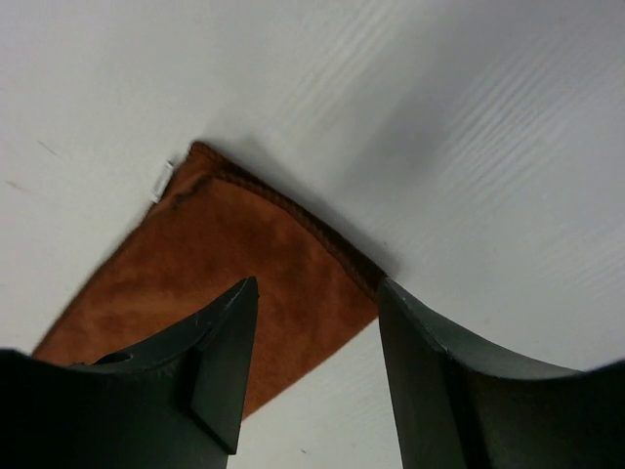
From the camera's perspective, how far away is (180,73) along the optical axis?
0.589 ft

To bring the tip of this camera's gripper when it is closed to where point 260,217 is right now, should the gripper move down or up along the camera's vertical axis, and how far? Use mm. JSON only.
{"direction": "up", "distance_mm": 30}

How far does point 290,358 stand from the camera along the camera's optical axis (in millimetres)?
245

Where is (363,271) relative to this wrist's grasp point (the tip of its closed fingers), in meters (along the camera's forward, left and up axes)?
(0.053, -0.024, 0.002)

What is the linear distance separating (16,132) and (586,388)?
0.907 feet

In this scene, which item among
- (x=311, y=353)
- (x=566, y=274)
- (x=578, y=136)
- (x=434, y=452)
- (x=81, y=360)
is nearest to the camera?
(x=434, y=452)

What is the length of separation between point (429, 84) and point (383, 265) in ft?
0.298

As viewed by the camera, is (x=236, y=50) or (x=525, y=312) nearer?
(x=236, y=50)

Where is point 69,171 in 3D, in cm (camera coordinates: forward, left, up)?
(21.9, 14.4, 4.0)

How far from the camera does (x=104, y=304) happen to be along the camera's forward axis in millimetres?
259

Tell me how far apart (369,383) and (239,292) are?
15.5 cm

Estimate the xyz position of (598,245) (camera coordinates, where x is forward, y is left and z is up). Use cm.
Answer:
(17.5, -12.8, -0.2)

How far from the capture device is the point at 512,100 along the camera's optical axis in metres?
0.155

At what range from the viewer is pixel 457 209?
18.1 centimetres

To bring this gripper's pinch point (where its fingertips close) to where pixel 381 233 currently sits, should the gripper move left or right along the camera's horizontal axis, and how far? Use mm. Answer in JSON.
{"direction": "right", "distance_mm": 32}

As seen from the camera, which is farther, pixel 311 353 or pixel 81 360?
pixel 81 360

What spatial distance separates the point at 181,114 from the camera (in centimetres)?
18.9

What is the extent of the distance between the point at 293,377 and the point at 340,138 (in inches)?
6.29

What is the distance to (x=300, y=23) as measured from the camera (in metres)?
0.159

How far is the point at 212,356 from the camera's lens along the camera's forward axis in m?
0.087

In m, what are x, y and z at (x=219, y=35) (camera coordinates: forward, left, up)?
(0.168, 0.045, 0.090)

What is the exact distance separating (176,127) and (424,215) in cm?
13.1

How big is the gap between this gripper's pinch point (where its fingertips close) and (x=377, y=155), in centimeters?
6.9

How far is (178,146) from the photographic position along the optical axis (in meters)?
0.197

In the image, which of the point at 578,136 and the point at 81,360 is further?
the point at 81,360

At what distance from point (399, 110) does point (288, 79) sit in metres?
0.051

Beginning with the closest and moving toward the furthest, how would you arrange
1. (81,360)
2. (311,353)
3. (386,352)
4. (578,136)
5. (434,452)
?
1. (434,452)
2. (386,352)
3. (578,136)
4. (311,353)
5. (81,360)
